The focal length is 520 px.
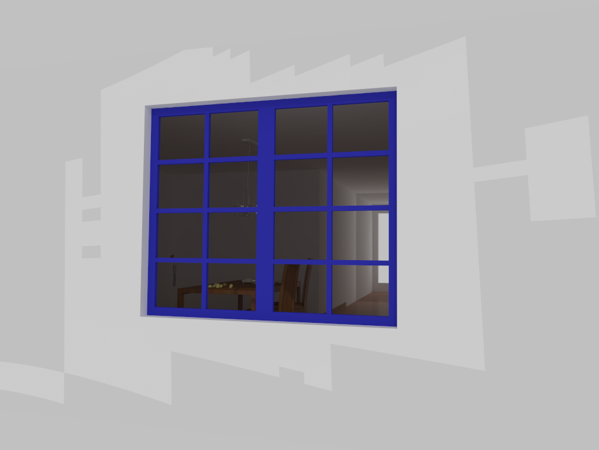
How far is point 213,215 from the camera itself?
904 cm

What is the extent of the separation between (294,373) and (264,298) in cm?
50

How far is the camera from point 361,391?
306 cm

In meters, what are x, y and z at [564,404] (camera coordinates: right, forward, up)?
(1.41, 2.77, -0.95)

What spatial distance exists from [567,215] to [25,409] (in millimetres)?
3764

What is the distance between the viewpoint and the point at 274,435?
3.19 meters

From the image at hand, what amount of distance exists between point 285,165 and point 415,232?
535cm

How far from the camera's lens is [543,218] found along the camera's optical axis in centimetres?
284

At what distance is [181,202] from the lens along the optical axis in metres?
9.22

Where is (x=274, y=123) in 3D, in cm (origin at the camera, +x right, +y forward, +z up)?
(-16, 338, 66)

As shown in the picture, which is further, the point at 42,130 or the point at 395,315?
the point at 42,130

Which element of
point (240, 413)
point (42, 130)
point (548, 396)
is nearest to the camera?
point (548, 396)

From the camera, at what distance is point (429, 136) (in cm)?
303

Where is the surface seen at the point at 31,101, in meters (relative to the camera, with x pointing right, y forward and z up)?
(-1.96, 3.80, 0.91)

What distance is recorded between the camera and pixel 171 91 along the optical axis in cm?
350

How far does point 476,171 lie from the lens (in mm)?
2947

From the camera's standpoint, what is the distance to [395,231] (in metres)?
3.14

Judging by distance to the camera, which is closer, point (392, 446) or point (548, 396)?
point (548, 396)

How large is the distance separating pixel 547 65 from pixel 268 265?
2.00 m

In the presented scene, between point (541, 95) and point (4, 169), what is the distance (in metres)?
3.67

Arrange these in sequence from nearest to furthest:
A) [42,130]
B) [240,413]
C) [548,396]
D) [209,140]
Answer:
[548,396] < [240,413] < [209,140] < [42,130]

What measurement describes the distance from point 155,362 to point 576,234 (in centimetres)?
266
